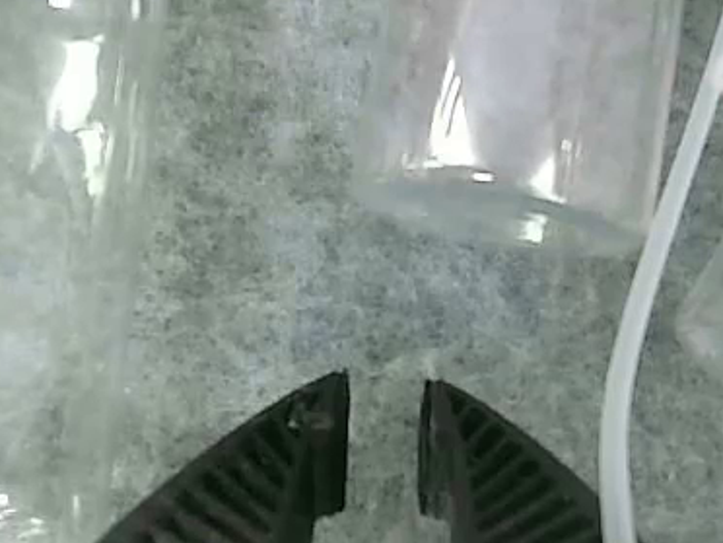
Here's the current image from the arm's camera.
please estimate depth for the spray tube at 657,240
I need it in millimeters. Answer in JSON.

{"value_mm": 143}

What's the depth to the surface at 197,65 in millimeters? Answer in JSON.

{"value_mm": 146}

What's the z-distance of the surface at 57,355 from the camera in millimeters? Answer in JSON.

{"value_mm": 141}

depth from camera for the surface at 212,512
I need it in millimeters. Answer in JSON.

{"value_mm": 97}

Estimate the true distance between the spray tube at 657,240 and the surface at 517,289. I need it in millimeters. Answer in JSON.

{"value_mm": 25}

